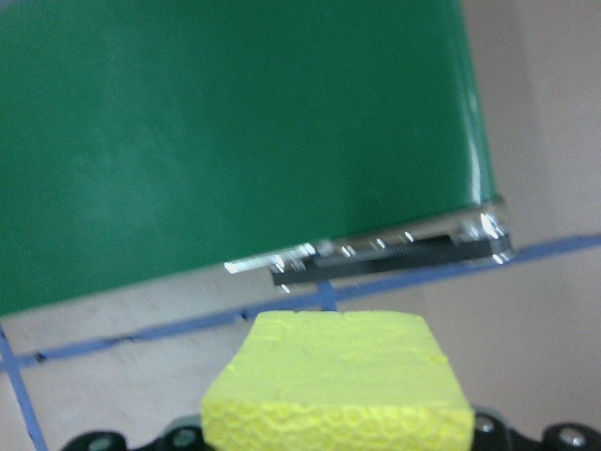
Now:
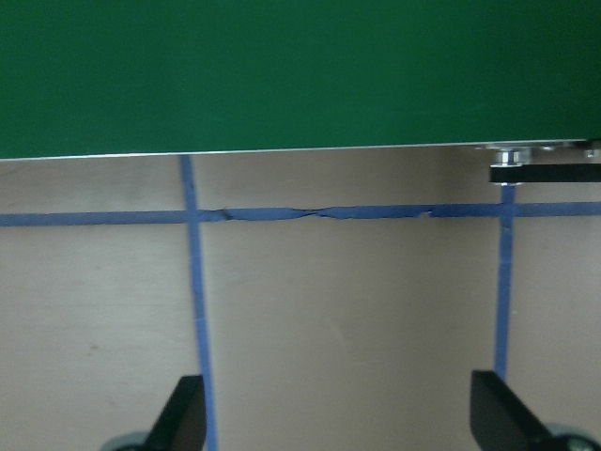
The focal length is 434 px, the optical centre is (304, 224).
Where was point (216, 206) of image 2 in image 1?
[29, 350]
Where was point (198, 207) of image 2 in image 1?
[13, 353]
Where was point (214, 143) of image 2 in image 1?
out of view
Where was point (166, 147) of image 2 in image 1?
out of view
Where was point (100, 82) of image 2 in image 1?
out of view
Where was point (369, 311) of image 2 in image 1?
hidden
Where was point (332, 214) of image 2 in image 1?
[143, 335]
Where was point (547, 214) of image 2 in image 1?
[372, 292]
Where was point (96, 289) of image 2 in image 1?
out of view
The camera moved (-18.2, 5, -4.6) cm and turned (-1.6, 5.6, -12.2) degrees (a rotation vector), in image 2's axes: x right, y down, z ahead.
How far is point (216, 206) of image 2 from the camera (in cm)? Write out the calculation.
Match in image 1: (29, 350)
Lens distortion: small
With the camera's turn undone = (29, 350) rotated by (1.6, -5.6, 12.2) degrees = (-54, 276)
Parallax in x = -54 − 216 = -270 px
Pixels from centre = -54 − 304 = -358 px
Depth = (focal length × move right − pixels from centre × move ahead) ÷ parallax = (434 × (-18.2) − (-358) × (-4.6)) ÷ (-270) = (-7898.8 − 1646.8) ÷ (-270) = -9545.6 ÷ (-270) = 35.4 cm
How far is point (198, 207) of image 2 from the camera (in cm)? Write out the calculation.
Match in image 1: (13, 353)
Lens distortion: small
With the camera's turn undone = (13, 353) rotated by (1.6, -5.6, 12.2) degrees = (-72, 276)
Parallax in x = -72 − 198 = -270 px
Pixels from centre = -72 − 304 = -376 px
Depth = (focal length × move right − pixels from centre × move ahead) ÷ parallax = (434 × (-18.2) − (-376) × (-4.6)) ÷ (-270) = (-7898.8 − 1729.6) ÷ (-270) = -9628.4 ÷ (-270) = 35.7 cm
